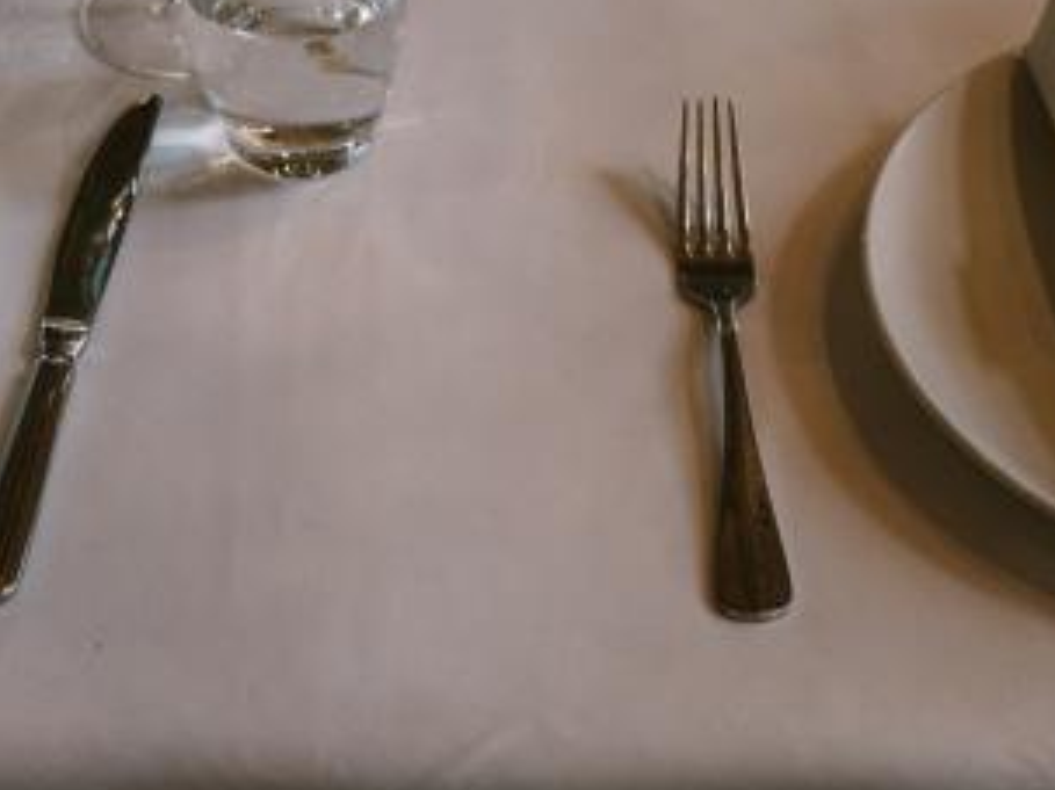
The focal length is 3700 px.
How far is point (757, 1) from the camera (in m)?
1.290
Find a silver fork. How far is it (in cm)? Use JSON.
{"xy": [719, 294], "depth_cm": 115.4}
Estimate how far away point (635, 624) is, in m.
1.062
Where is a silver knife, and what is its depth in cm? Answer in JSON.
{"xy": [60, 349], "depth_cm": 114.1}
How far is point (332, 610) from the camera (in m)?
1.070
